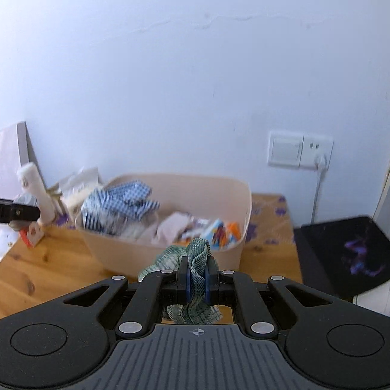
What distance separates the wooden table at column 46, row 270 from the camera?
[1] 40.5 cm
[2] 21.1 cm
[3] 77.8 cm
1
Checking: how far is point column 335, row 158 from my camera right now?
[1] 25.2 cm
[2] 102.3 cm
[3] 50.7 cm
3
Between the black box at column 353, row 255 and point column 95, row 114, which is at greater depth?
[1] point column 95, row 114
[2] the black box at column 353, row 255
1
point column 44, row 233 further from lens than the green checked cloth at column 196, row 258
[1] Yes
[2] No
1
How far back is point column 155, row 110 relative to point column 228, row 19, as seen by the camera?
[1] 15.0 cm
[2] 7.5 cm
1
